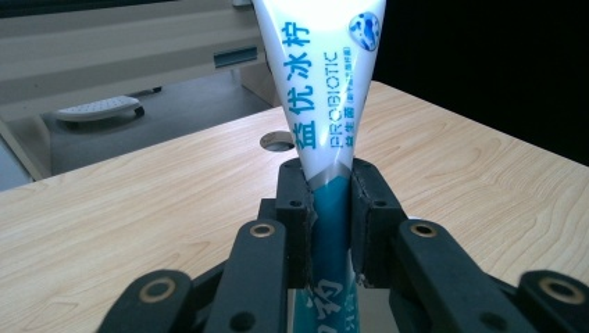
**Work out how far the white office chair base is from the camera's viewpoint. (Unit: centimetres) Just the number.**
158.3

